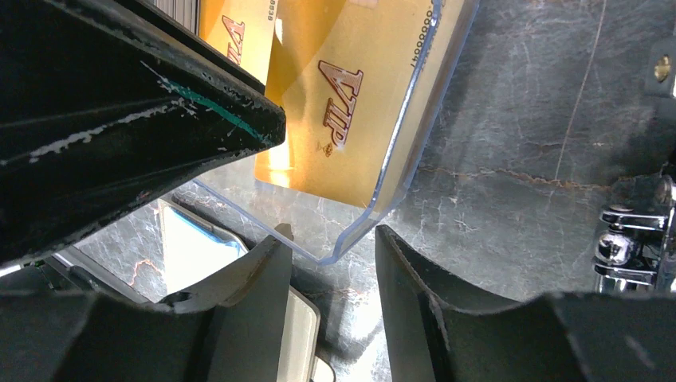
### In standard image pixel coordinates, would the check x(the gold card near (348, 43)) > x(the orange-gold credit card near (235, 20)) pass?
yes

### In a horizontally flipped copy of this photo, which side would the orange-gold credit card near (235, 20) be on compared with the gold card near (348, 43), right or left?
right

